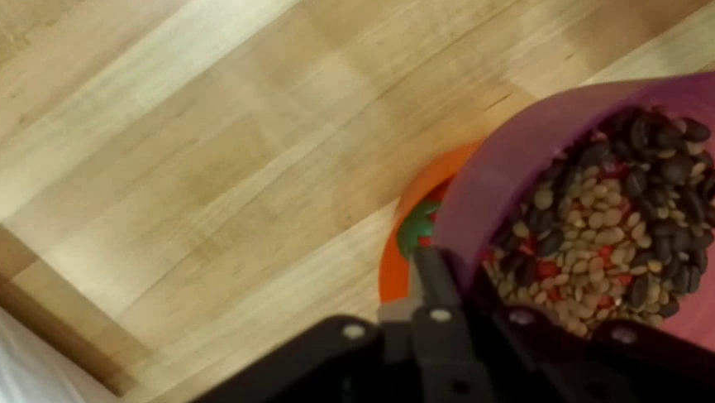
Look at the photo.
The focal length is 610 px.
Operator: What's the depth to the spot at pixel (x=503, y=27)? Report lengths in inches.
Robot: 10.8 inches
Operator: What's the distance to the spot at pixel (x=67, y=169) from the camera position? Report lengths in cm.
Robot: 28.5 centimetres
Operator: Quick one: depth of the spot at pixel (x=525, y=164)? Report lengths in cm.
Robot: 14.7 centimetres
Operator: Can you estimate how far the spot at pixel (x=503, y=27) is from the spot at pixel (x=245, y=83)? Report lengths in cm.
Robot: 11.8 centimetres
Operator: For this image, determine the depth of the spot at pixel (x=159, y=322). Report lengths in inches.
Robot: 12.8 inches
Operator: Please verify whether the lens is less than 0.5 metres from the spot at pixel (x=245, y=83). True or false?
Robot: true
